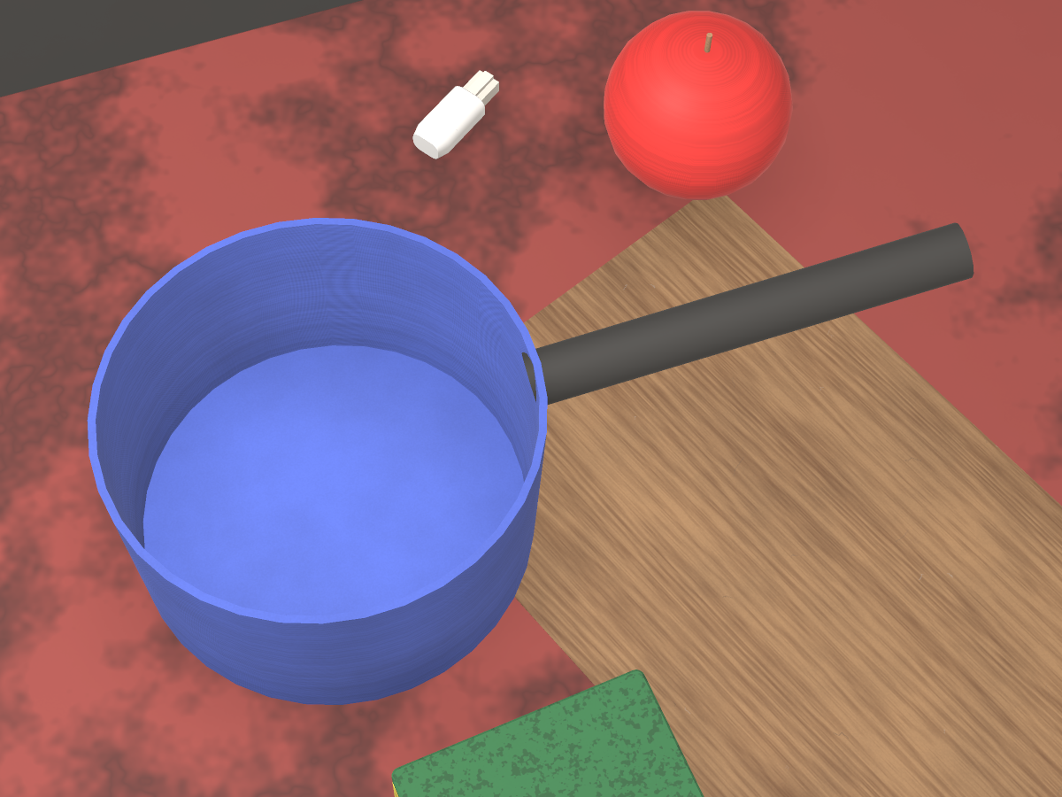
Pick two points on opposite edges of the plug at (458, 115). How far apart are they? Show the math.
True size ≈ 1.9 cm
Edges: (443, 99), (471, 128)
Size in the image = √((471 - 443)² + (128 - 99)²) = 40 px
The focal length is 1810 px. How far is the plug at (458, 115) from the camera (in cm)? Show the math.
Depth = focal length × true size / size in the image = 1810 × 1.9 / 40 = 86.0 cm
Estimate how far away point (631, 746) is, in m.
0.683
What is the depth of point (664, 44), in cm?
78.4
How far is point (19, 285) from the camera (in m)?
0.806
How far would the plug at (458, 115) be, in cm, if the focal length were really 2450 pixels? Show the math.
Depth = focal length × true size / size in the image = 2450 × 1.9 / 40 = 116.4 cm
